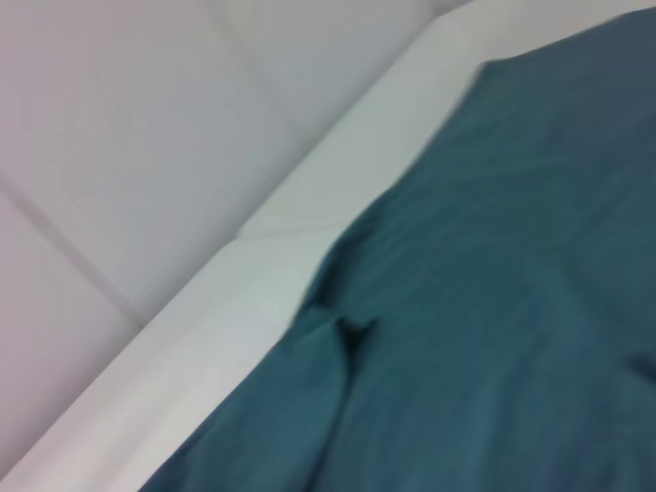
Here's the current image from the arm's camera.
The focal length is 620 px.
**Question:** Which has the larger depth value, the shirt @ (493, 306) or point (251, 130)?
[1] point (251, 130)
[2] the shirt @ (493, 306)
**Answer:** [1]

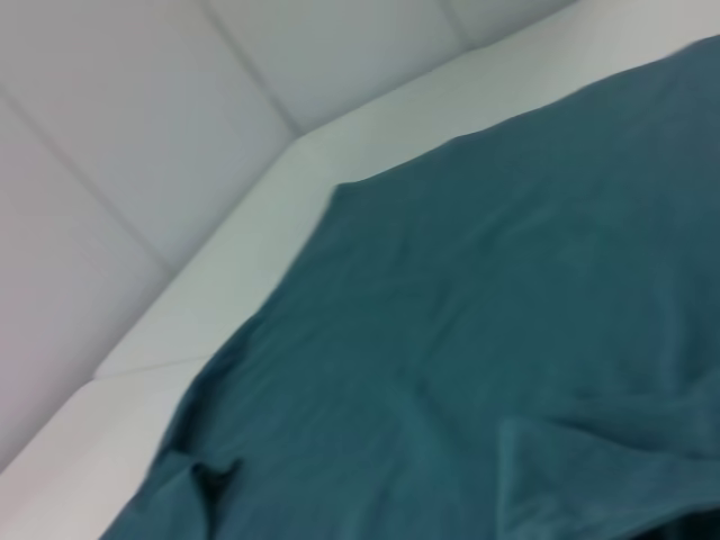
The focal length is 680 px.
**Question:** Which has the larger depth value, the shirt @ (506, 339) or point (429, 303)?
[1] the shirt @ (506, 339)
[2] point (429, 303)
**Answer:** [2]

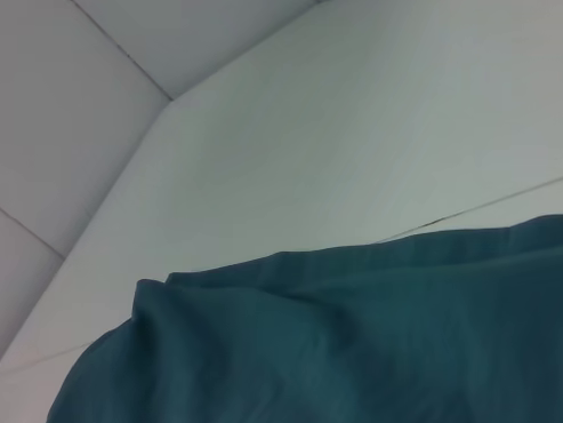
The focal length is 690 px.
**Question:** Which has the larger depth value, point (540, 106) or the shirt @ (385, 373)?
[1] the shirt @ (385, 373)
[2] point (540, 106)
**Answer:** [2]

